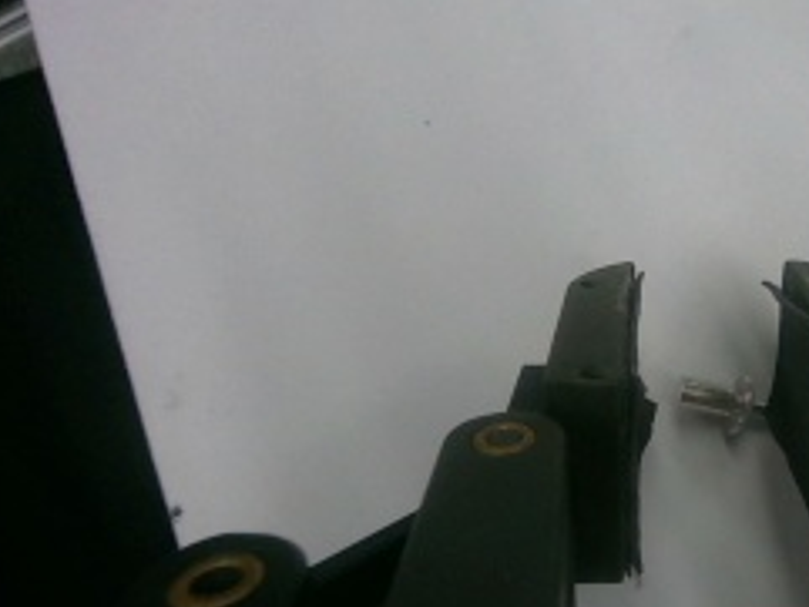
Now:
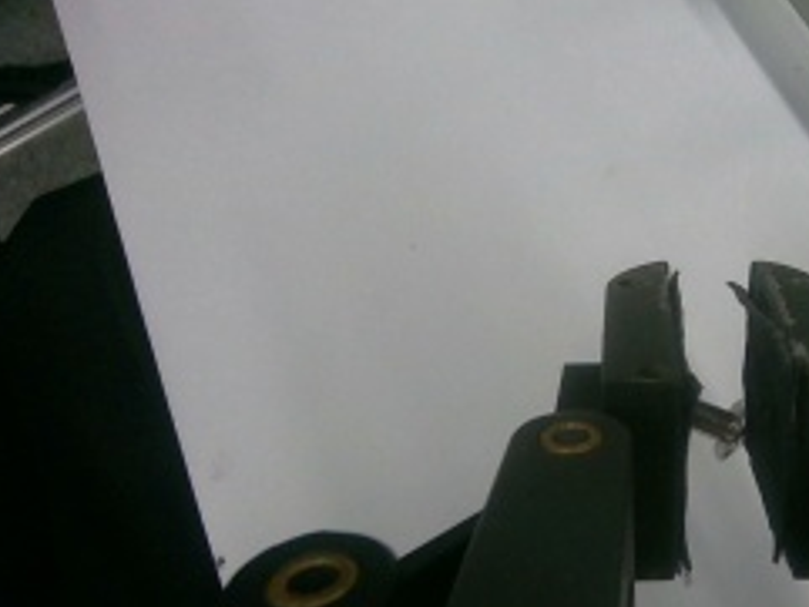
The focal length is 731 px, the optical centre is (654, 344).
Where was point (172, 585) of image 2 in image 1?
[131, 533]
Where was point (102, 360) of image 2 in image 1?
[51, 274]
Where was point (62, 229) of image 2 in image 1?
[8, 119]
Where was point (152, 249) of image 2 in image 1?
[93, 121]
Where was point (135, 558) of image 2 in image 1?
[88, 502]
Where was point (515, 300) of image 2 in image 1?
[557, 194]
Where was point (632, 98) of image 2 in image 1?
out of view
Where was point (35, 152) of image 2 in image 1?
out of view
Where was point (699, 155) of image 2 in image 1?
[800, 17]
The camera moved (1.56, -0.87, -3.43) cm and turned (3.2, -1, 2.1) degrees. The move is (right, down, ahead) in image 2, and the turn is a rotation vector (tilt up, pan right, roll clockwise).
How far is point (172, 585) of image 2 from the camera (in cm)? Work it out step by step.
In image 1: (131, 533)
Lens distortion: small
Without the rotation = (131, 533) rotated by (-3.2, 1, -2.1) degrees = (149, 594)
Shift in x = 149 - 172 = -23 px
Pixels from centre = 149 - 654 = -505 px
Depth = (focal length * move right - pixels from centre * move ahead) / shift = (731 * 1.56 - (-505) * (-3.43)) / (-23) = (1140.36 - 1732.15) / (-23) = -591.79 / (-23) = 25.7 cm
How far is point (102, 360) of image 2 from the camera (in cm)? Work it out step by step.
In image 1: (51, 274)
Lens distortion: too large to triangulate
Depth ~ 28.5 cm
